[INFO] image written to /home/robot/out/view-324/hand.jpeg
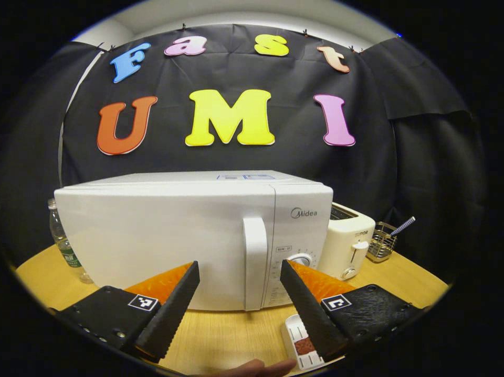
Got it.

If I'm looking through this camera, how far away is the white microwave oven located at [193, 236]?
6.1 in
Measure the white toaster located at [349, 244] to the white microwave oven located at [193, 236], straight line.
9.9 in
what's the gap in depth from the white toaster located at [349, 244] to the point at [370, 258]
3.4 in
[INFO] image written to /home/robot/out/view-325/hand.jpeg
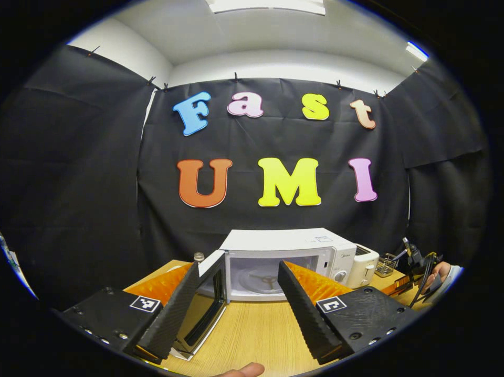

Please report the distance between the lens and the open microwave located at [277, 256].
16.2 in
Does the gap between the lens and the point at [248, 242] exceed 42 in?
No
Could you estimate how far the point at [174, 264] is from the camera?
27.7 in
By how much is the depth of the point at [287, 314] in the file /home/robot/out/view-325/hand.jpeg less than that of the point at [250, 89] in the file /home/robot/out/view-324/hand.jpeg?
10.1 in
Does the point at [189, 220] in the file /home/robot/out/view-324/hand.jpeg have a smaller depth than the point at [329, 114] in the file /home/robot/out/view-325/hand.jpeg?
Yes
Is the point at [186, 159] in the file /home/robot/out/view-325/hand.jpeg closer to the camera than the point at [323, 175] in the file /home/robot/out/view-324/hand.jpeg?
No
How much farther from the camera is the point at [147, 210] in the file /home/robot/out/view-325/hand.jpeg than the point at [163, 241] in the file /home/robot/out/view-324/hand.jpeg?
27.2 in
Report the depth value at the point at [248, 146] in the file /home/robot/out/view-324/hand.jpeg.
24.8 in
